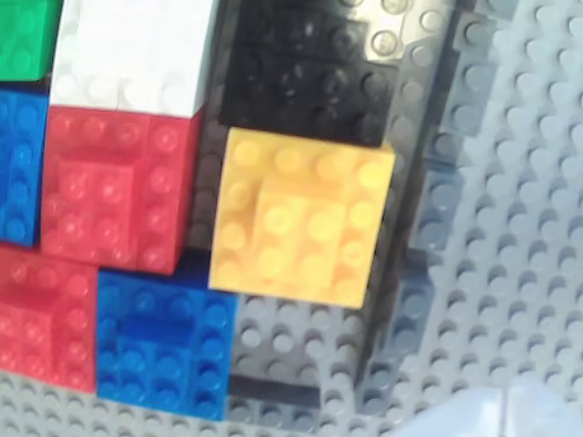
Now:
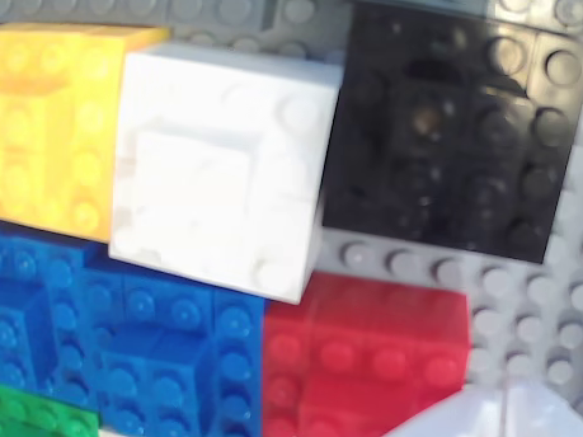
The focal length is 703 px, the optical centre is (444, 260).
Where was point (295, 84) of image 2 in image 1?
out of view
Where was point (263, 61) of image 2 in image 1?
out of view
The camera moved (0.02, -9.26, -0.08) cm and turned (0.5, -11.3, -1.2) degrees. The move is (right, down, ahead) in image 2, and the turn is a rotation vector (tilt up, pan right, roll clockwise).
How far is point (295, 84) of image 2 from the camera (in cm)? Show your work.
In image 1: out of view, so can't triangulate
Depth by eye ≈ 8.6 cm
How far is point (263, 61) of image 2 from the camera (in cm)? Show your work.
In image 1: out of view, so can't triangulate
Depth by eye ≈ 9.7 cm
